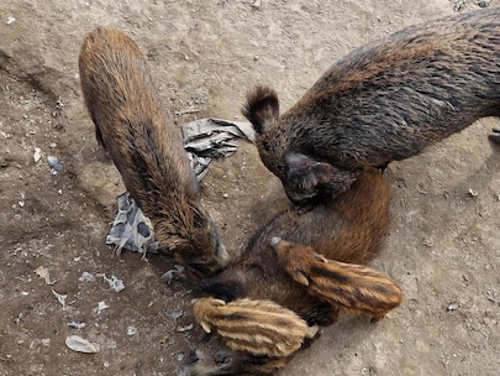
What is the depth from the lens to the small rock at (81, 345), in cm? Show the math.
Edge pixels: (65, 340), (98, 350)
Real span across the line of sight: about 26.9 cm
Apparent span = sqrt((98 - 65)^2 + (350 - 340)^2) = 34 px
Focal length: about 700 px
Distance from the camera = focal length * real span / apparent span = 700 * 26.9 / 34 = 553.8 cm
